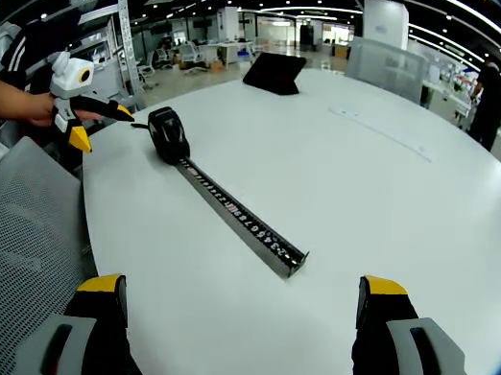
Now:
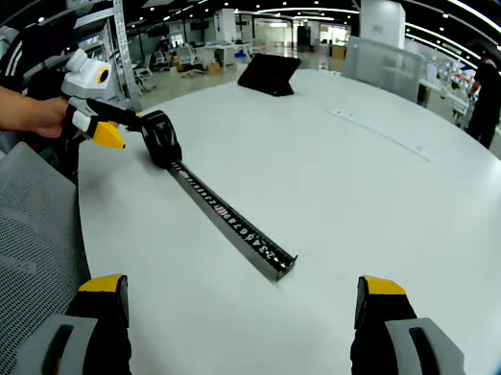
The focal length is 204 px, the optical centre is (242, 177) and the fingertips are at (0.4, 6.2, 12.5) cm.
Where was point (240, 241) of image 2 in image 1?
[251, 237]
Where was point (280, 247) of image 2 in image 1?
[291, 245]
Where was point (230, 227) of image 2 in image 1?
[241, 224]
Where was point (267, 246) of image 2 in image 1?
[278, 242]
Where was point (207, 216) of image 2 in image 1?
[217, 213]
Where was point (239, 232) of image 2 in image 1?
[250, 229]
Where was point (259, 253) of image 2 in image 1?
[271, 250]
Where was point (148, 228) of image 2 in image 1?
[157, 224]
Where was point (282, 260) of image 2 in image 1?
[293, 257]
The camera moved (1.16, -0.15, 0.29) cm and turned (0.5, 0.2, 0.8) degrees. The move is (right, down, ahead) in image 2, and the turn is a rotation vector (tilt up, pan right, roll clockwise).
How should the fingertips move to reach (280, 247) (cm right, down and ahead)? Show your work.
Match in image 1: (291, 245)
Lens distortion: too large to triangulate
Estimated depth ≈ 18.7 cm
Right of the camera ≈ 3.7 cm
Down from the camera ≈ 6.8 cm
From the fingertips = (right, down, depth) − fingertips = (3.7, 6.8, 18.7) − (0.4, 6.2, 12.5) = (3.3, 0.6, 6.2) cm
Would closing now pinch that exact spot? no
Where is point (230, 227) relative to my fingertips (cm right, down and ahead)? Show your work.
Match in image 1: (241, 224)
Lens distortion: small
Without the rotation = (241, 224) rotated by (-0.5, -0.2, -0.8) degrees = (241, 226)
Shift in x = 241 − 230 = 11 px
Pixels from centre = 241 − 242 = -1 px
Depth = (focal length × move right − pixels from centre × move ahead) / shift = (204 × 1.16 − (-1) × 0.29) / 11 = (236.64 − (-0.29)) / 11 = 236.93 / 11 = 21.5 cm
Right of the camera = (x − centre x) × depth / focal length = (230 − 242) × 21.5 / 204 = -1.3 cm
Down from the camera = (y − centre y) × depth / focal length = (227 − 177) × 21.5 / 204 = 5.3 cm
From the fingertips = (right, down, depth) − fingertips = (-1.3, 5.3, 21.5) − (0.4, 6.2, 12.5) = (-1.7, -0.9, 9.0) cm
Would closing now pinch that exact spot? no
